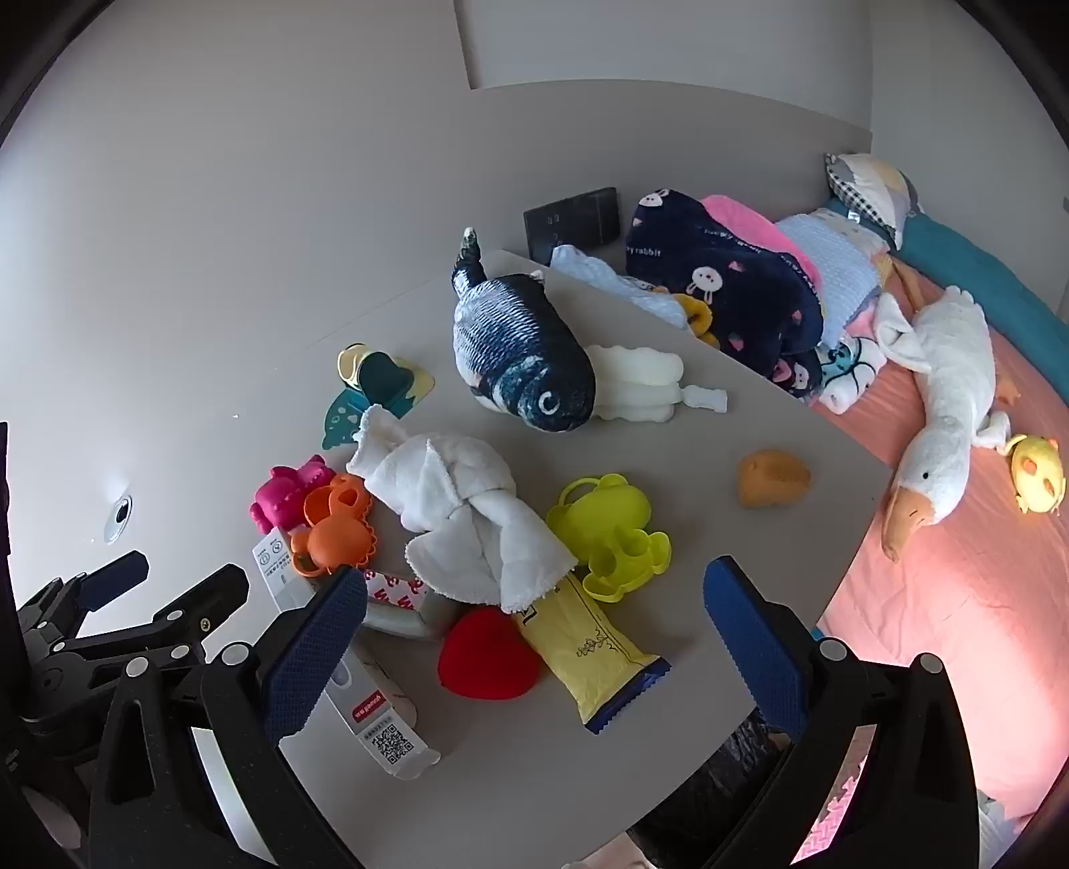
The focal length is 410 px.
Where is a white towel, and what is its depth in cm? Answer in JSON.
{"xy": [462, 515], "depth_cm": 19.2}
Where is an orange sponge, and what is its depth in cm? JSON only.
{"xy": [772, 478], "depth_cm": 19.8}
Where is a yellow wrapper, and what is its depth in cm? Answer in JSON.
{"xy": [588, 652], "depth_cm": 16.7}
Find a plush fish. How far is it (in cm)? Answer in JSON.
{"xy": [522, 355], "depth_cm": 23.7}
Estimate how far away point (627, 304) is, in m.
0.366
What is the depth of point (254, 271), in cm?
31.2
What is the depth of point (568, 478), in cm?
25.3
